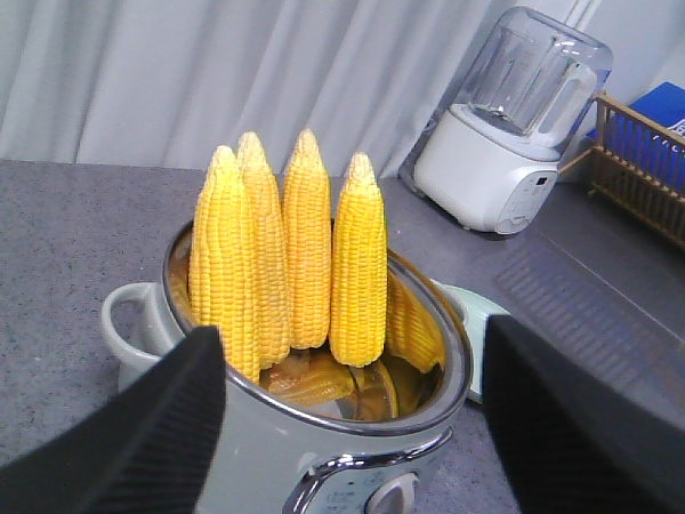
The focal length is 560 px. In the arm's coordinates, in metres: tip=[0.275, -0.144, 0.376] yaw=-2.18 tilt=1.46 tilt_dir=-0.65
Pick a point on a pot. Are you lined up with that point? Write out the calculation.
Pot: at (354, 451)
Where the gripper would land if lowered vertically: below the picture
Error right in the picture ~ 0.078 m
Error up in the picture ~ 0.134 m
Picture right, in the arm's axes = (cos(yaw), sin(yaw)) = (cos(-2.18), sin(-2.18)) = (-0.572, -0.820)
Picture up, in the arm's axes = (-sin(yaw), cos(yaw)) = (0.820, -0.572)
Move = error right * picture right + error up * picture up = 0.078 * (-0.572, -0.820) + 0.134 * (0.820, -0.572) = (0.065, -0.141) m
Goal = tip + move = (0.275, -0.144) + (0.065, -0.141) = (0.340, -0.285) m
Length of the move = sqrt(0.065**2 + (-0.141)**2) = 0.155 m
Lined up (within 0.02 m)? 0.155 >= 0.02, so no
